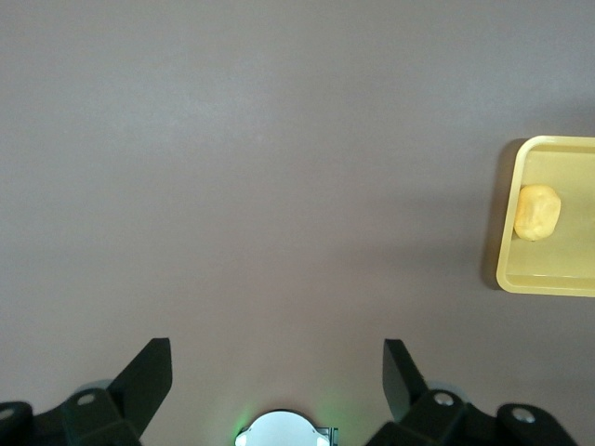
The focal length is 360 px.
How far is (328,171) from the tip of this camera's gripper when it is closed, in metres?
0.46

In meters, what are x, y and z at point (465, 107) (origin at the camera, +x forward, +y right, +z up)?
(0.567, 0.261, 0.190)

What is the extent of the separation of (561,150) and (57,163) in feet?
2.75

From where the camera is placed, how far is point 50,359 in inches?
27.59

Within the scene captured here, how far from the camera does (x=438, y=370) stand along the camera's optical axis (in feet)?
2.18

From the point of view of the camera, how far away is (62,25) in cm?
56.8

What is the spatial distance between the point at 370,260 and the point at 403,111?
0.831 feet

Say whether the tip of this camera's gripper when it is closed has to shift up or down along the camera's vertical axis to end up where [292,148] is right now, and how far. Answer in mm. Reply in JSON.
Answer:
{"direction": "up", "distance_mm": 191}

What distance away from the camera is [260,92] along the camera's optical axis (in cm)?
57.4

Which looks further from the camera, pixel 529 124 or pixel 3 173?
pixel 3 173

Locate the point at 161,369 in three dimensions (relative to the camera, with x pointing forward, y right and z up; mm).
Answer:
(142, -55, -56)

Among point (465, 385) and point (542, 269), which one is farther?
point (465, 385)

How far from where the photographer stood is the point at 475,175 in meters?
0.59

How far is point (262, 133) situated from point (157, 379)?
497 mm

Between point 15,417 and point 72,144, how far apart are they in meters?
0.63

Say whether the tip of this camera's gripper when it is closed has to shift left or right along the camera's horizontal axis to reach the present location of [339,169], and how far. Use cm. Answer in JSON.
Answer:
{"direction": "right", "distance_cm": 7.6}

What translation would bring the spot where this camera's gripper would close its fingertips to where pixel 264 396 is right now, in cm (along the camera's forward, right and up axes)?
(53.1, -5.9, -26.6)

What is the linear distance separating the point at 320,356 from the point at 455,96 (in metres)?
0.50

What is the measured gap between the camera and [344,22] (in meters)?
0.55

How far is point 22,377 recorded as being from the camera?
71.2cm

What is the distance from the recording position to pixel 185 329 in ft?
2.21

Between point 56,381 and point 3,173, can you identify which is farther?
point 56,381

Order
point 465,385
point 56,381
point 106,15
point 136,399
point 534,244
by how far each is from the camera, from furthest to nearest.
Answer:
point 56,381, point 465,385, point 534,244, point 106,15, point 136,399

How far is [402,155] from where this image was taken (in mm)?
587

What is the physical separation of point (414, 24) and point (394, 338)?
52.4cm

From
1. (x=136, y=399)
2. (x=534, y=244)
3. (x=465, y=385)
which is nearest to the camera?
(x=136, y=399)

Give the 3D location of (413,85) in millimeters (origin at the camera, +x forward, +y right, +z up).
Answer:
(563, 177, 221)
